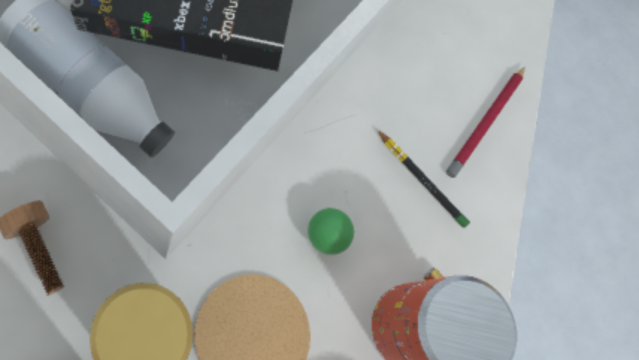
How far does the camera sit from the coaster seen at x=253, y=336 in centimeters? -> 55.4 cm.
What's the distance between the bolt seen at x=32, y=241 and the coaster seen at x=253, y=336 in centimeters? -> 19.6 cm
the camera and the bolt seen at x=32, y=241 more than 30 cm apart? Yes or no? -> yes
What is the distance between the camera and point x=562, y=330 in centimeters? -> I'd estimate 147.2 cm.
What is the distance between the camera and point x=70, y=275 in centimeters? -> It's roughly 52.9 cm from the lens.
